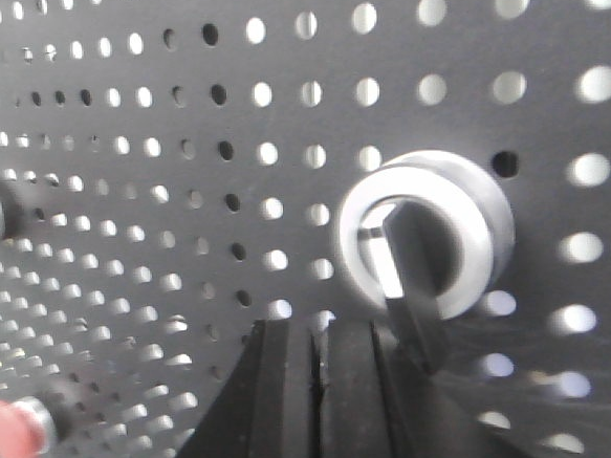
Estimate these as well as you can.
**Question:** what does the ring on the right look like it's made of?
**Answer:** shiny metal, or something silvery like it

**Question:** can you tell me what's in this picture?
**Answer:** a tilted view of a dark panel full of holes, with a silvery ring and a dark lever-like piece mounted on it, a blurry red thing at the lower left, and dark gripper fingers at the bottom.

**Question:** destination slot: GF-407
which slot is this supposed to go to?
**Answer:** it's supposed to go to slot GF-407.

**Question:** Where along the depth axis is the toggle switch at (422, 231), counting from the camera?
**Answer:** 114 millimeters

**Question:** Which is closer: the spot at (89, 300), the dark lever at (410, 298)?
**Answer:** The dark lever at (410, 298)

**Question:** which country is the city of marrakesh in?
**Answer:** morocco

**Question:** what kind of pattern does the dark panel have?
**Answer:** it's covered in rows of evenly spaced round holes.

